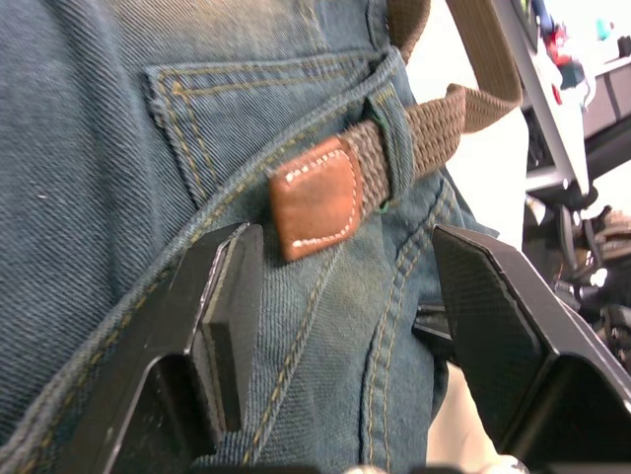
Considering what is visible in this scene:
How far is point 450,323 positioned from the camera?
8.7 centimetres

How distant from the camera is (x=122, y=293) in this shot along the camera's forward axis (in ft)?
0.264

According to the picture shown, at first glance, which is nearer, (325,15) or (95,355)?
(95,355)

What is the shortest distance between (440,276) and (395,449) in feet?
0.238

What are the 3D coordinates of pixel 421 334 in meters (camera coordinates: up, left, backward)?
(-0.040, -0.044, -0.159)

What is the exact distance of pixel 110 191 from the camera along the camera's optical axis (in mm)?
84

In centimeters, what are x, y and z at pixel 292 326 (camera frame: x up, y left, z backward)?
(-2.4, 0.6, -10.5)

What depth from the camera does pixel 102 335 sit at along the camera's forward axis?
0.241 feet

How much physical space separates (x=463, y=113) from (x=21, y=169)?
18.6 centimetres

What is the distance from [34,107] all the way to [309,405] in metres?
0.094

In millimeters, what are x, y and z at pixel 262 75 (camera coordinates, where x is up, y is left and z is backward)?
(53, 17, -127)

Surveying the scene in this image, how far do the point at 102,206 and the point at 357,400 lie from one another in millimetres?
93

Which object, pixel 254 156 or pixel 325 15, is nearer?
pixel 254 156

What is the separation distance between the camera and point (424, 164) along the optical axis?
163 mm

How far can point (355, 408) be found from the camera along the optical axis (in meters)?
0.123

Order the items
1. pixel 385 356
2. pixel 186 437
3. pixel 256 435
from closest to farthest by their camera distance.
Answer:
pixel 186 437 < pixel 256 435 < pixel 385 356

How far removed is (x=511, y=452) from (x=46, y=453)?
0.077 metres

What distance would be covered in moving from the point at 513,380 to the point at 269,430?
0.056m

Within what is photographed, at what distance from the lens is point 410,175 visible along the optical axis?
15.1 cm

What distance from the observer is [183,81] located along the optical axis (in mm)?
104

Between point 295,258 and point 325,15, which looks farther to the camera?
point 325,15

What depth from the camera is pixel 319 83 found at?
148 millimetres

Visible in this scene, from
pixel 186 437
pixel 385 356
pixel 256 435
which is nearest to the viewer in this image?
pixel 186 437
